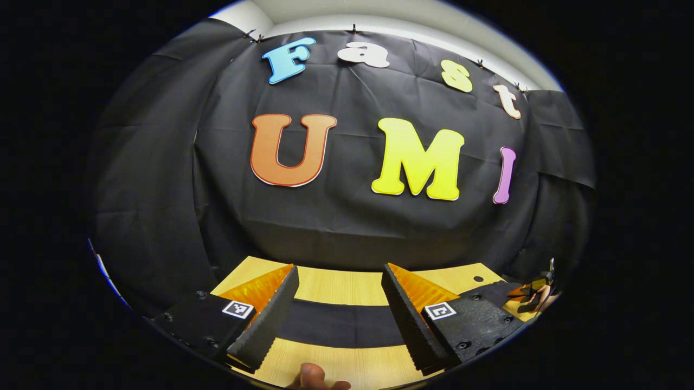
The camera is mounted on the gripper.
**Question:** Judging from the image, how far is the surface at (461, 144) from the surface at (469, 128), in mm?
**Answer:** 116

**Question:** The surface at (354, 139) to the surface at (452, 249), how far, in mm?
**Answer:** 624

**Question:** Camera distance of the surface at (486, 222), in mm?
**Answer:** 573

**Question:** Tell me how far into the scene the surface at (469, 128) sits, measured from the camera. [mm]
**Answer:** 538

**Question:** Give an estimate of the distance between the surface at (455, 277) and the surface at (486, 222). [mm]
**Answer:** 304

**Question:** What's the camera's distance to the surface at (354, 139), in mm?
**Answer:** 553

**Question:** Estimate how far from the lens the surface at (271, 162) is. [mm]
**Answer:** 557

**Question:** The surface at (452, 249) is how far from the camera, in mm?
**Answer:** 595

